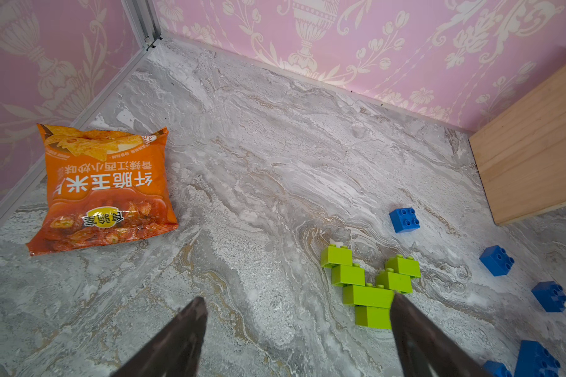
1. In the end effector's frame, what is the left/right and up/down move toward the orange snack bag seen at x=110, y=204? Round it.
20 centimeters left; 3 centimeters down
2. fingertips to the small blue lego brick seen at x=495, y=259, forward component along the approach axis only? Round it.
18 centimeters
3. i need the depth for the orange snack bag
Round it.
22 centimeters
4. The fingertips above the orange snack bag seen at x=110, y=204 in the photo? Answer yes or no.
No
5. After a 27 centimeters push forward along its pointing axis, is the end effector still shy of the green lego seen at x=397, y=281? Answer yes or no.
No
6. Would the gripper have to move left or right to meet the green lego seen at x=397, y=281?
Right
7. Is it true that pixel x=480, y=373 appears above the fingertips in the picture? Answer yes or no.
No
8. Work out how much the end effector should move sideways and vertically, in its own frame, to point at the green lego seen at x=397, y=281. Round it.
12 centimeters right; 13 centimeters down
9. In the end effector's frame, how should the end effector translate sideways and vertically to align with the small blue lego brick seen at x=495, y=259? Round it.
31 centimeters right; 16 centimeters down
